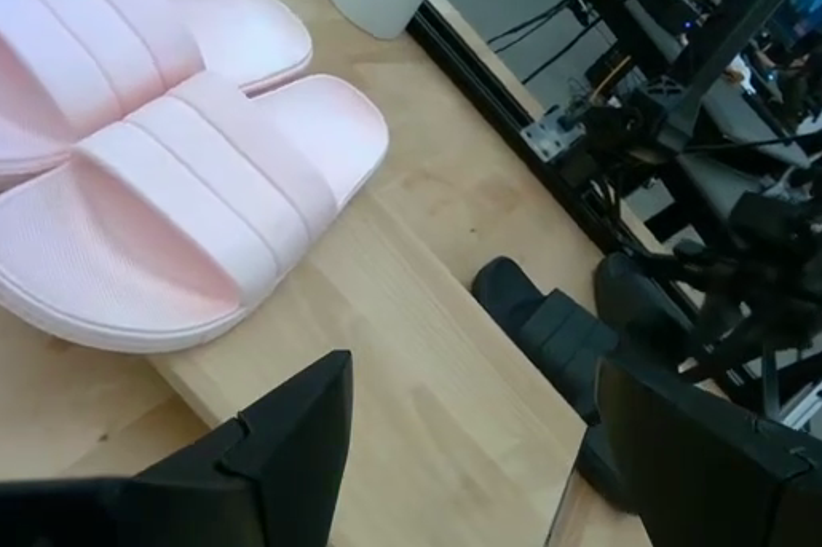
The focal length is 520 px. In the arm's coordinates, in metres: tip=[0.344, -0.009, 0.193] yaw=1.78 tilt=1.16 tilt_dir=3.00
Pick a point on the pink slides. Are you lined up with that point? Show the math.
Pink slides: at (152, 161)
Spot straight below the gripper: (179, 540)
Gap right in the picture ≈ -0.075 m
Gap up in the picture ≈ 0.118 m
Picture right, in the arm's axes = (cos(yaw), sin(yaw)) = (cos(1.78), sin(1.78)) = (-0.208, 0.978)
Picture up, in the arm's axes = (-sin(yaw), cos(yaw)) = (-0.978, -0.208)
Move = gap right · picture right + gap up · picture up = -0.075 · (-0.208, 0.978) + 0.118 · (-0.978, -0.208) = (-0.100, -0.098) m
New position = tip + move = (0.344, -0.009) + (-0.100, -0.098) = (0.244, -0.107) m
Distance to move = √((-0.100)² + (-0.098)²) = 0.140 m
Lined up (within 0.02 m)? 0.140 ≥ 0.02, so no
